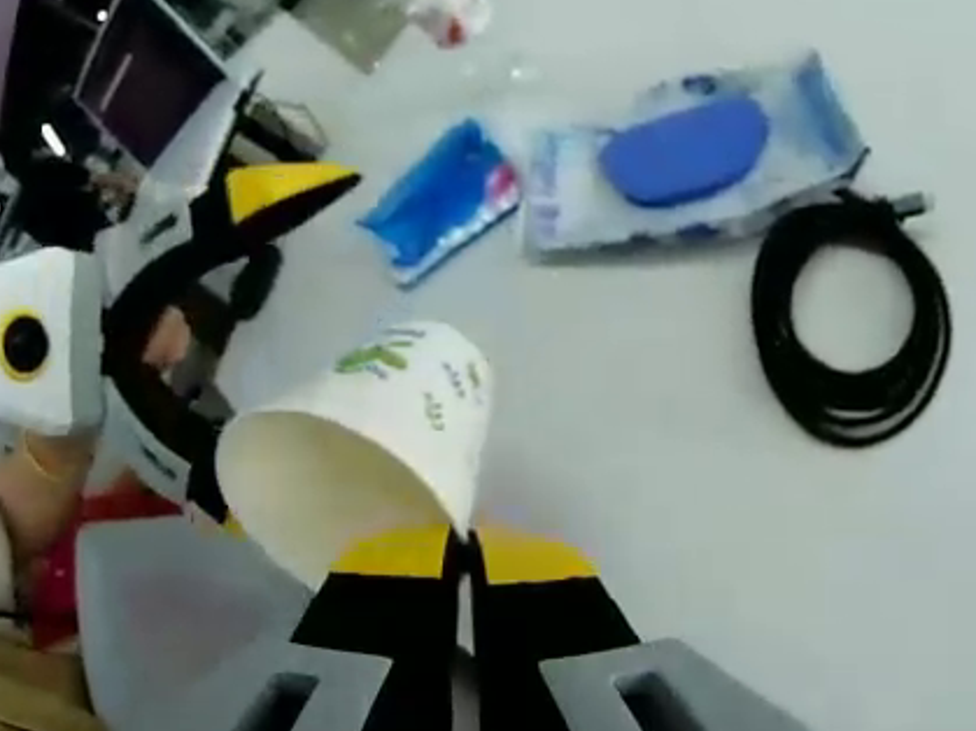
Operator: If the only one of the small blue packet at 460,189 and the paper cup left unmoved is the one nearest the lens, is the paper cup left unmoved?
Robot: yes
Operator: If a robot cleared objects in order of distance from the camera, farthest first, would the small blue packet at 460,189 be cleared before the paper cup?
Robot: yes
